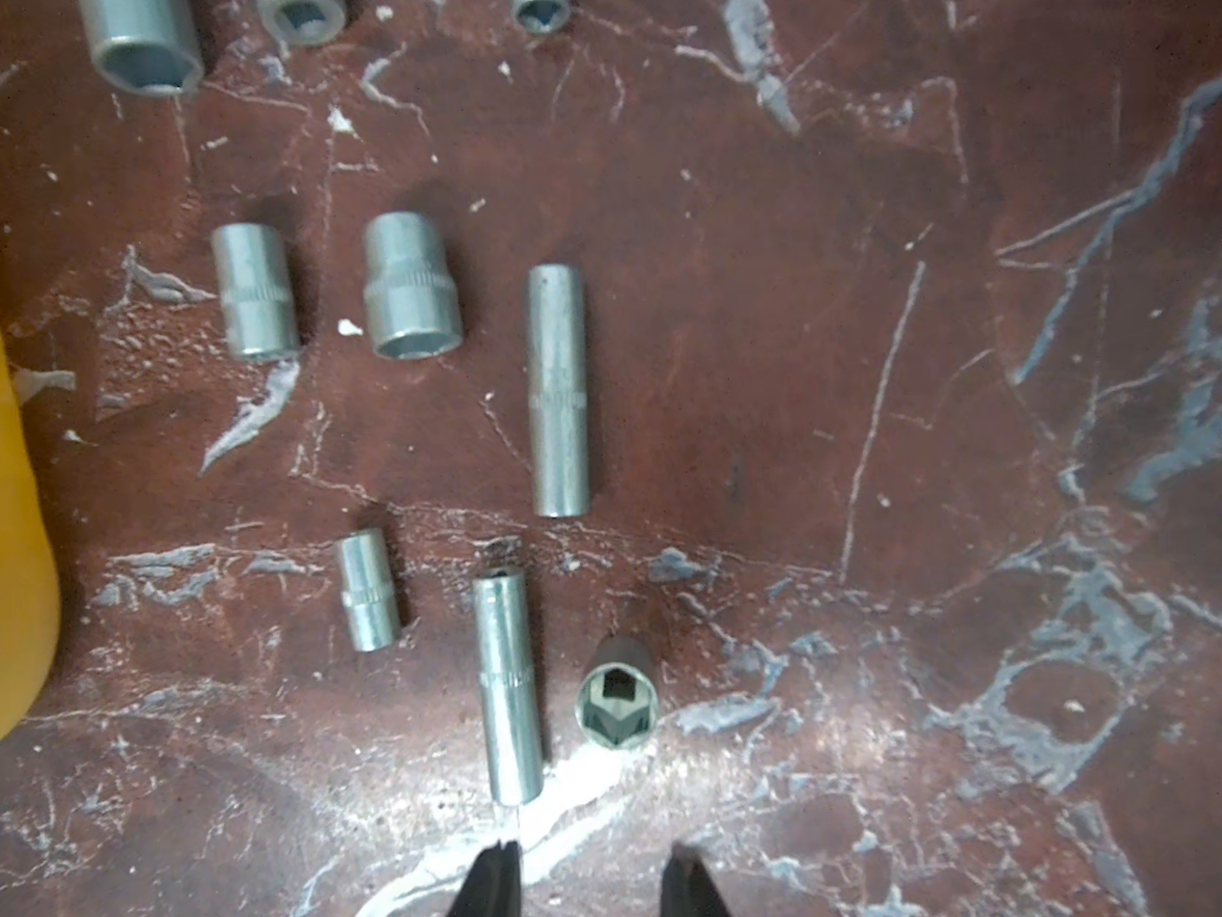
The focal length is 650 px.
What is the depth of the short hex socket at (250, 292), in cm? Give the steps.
Physical size ≈ 1.4 cm
Edges: (220, 297), (289, 286)
Size in pixels = √((289 - 220)² + (297 - 286)²) = 70 px
Depth = focal length · physical size / size in pixels = 650 · 1.4 / 70 = 13.0 cm
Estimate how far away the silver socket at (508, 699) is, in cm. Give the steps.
Physical size ≈ 4.8 cm
Edges: (496, 571), (519, 804)
Size in pixels = √((519 - 496)² + (804 - 571)²) = 234 px
Depth = focal length · physical size / size in pixels = 650 · 4.8 / 234 = 13.3 cm
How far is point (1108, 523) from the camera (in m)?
0.13
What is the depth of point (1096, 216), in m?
0.12
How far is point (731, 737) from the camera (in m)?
0.14
